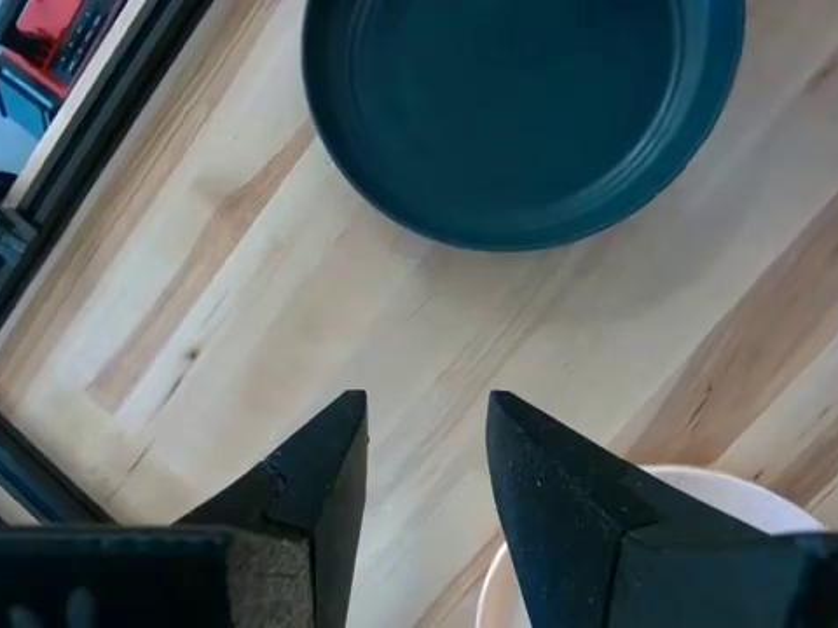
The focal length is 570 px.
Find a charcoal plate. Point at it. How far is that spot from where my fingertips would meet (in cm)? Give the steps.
Where the fingertips would meet: pixel (435, 417), depth: about 11.0 cm
Charcoal plate: pixel (519, 105), depth: about 28.2 cm
Ahead = object depth - fingertip depth = 28.2 - 11.0 = 17.2 cm
Right of the fingertips: about 5.8 cm
Down from the fingertips: about -12.6 cm
Distance = sqrt(ahead^2 + right^2 + down^2) = sqrt(17.2^2 + 5.8^2 + (-12.6)^2) = 22.1 cm
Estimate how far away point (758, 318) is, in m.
0.27
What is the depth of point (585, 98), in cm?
27.6
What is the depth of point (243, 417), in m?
0.33
